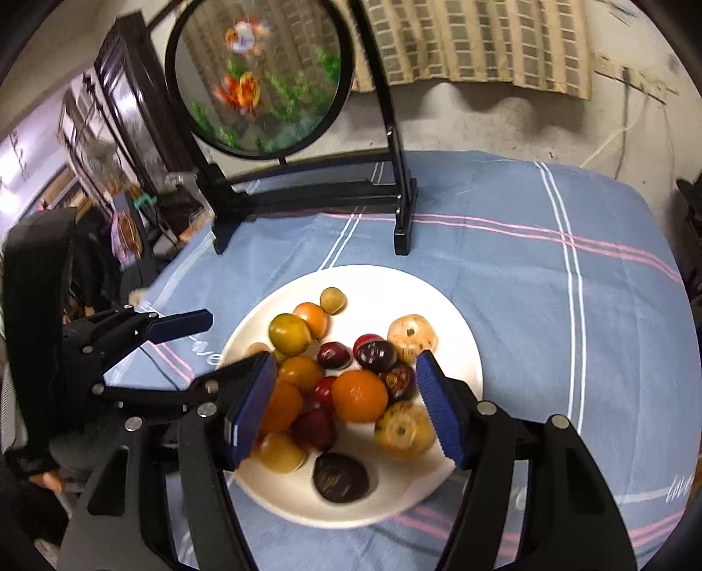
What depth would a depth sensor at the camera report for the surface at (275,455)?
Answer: roughly 7.2 inches
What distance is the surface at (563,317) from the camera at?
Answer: roughly 8.0 inches
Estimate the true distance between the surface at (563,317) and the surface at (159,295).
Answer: roughly 24.1 inches
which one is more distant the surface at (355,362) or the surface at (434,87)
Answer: the surface at (434,87)
